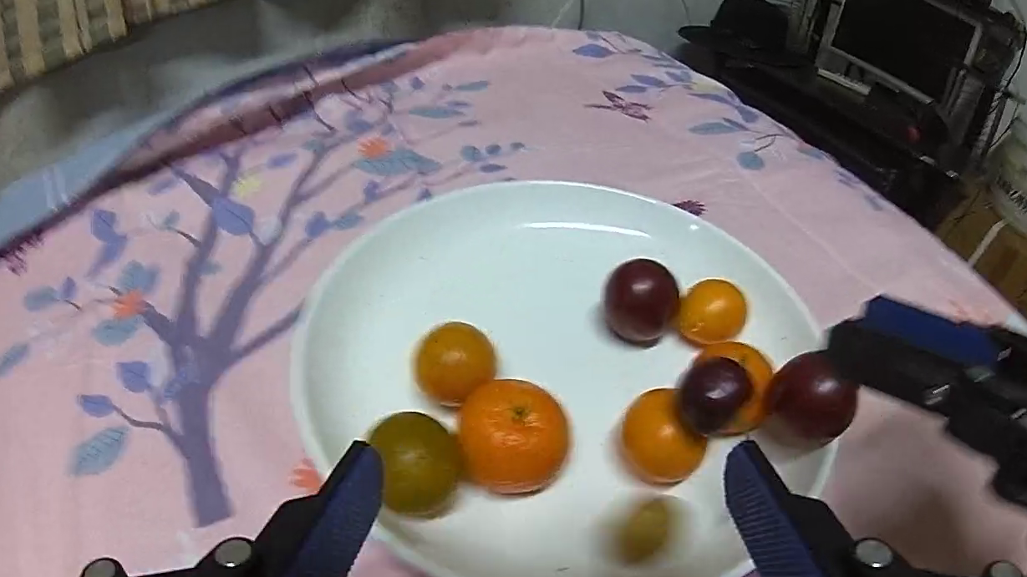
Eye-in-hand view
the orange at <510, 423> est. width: 0.041 metres
